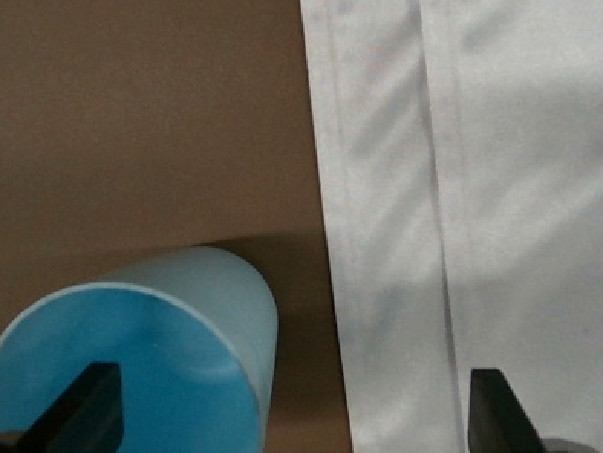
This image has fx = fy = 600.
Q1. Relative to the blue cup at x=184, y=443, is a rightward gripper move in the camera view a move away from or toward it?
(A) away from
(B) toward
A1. A

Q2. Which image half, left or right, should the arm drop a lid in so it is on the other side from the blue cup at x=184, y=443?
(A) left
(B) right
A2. B

